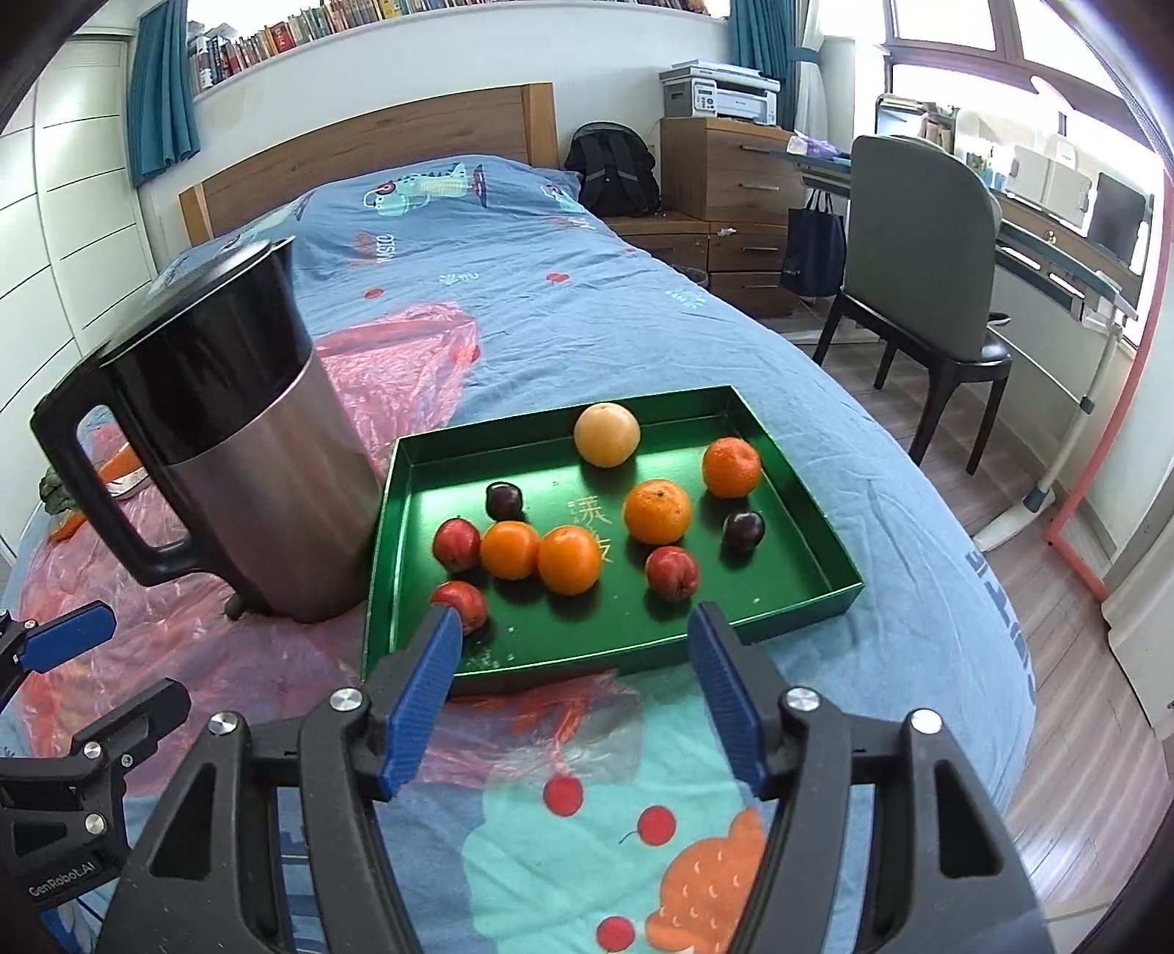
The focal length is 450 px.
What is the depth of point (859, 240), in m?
0.79
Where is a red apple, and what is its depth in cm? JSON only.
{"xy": [674, 577], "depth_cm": 25.4}
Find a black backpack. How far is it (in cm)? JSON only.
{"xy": [613, 160], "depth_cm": 135.0}
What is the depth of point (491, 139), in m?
1.29
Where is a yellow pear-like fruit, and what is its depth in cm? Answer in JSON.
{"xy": [605, 428], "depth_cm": 34.0}
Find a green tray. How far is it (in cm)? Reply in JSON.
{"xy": [800, 577], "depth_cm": 27.2}
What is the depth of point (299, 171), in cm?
114.9
